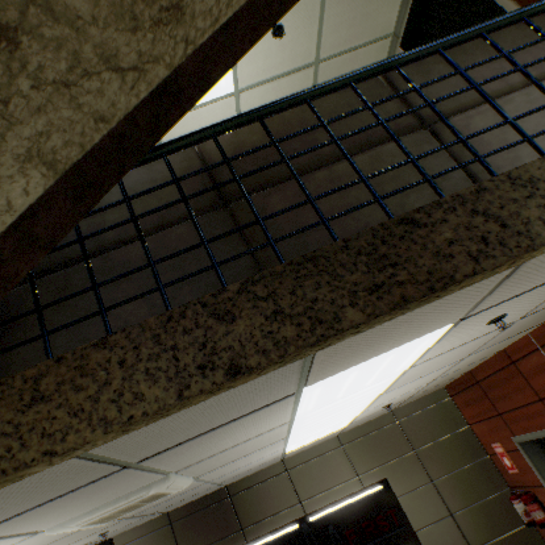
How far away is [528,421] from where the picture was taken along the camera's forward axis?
5609mm

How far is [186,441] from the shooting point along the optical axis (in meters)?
2.20

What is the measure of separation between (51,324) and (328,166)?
1.45 m

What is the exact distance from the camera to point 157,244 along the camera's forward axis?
1887 mm

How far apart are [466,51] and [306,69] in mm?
2957

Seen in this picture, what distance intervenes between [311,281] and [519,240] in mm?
690

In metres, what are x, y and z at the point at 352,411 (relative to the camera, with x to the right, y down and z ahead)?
(0.83, 1.50, 4.50)

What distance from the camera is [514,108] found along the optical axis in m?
2.25

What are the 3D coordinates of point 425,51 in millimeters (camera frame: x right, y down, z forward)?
(756, -1102, 2322)

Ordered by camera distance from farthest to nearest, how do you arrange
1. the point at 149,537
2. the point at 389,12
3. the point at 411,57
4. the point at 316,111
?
the point at 149,537 > the point at 389,12 > the point at 411,57 > the point at 316,111

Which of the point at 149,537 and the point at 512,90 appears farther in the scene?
the point at 149,537

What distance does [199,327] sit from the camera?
4.34ft

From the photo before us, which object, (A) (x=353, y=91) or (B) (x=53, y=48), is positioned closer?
(B) (x=53, y=48)

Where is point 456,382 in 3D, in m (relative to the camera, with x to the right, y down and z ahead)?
(2.87, 1.78, 6.90)

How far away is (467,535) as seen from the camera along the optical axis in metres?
6.25

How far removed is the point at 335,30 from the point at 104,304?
440 centimetres

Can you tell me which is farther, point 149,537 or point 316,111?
point 149,537

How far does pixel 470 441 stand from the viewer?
22.6 ft

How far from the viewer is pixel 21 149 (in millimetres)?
1280

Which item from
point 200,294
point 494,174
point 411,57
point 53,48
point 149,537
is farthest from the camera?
point 149,537

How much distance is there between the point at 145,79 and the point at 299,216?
0.84m

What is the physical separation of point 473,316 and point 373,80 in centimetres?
144

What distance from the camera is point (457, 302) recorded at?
2068 millimetres
